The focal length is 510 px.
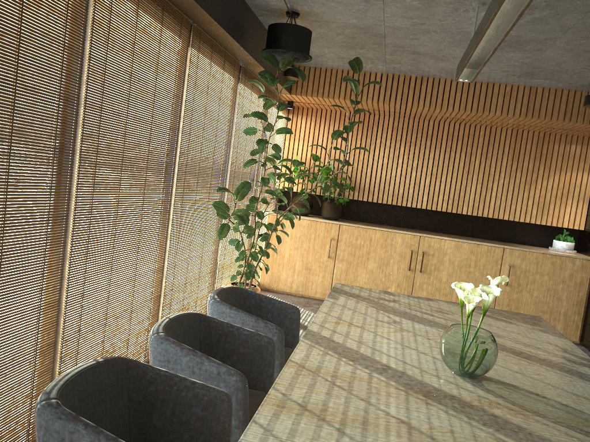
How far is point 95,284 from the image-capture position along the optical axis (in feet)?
11.5

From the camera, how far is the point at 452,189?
8237mm

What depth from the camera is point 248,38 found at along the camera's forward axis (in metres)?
5.23

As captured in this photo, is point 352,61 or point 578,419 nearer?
point 578,419

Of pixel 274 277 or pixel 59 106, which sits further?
pixel 274 277

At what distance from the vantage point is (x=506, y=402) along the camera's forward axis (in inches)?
94.1

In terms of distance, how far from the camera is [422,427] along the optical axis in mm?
2013

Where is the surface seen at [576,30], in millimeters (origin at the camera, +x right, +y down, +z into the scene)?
(2544, -1721, 4619)

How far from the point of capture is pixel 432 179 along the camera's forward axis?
8279 millimetres

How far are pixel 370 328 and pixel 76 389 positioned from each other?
6.25 feet

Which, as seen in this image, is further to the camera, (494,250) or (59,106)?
(494,250)

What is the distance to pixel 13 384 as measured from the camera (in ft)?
9.26

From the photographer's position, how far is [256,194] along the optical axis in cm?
738

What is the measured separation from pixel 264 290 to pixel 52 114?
579cm

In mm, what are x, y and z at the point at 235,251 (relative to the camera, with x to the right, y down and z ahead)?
(-786, 399, 6732)

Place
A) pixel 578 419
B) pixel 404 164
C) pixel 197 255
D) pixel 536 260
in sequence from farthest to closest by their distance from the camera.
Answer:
pixel 404 164 → pixel 536 260 → pixel 197 255 → pixel 578 419

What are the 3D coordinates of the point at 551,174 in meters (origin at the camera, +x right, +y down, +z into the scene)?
(3.98, -0.72, 7.95)

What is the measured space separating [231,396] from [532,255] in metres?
6.22

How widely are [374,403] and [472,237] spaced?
22.2ft

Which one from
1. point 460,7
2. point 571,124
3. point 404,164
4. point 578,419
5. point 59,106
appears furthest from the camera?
point 404,164

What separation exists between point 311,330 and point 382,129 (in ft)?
19.7

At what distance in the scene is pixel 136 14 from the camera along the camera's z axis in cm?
354

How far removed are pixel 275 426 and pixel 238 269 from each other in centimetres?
516
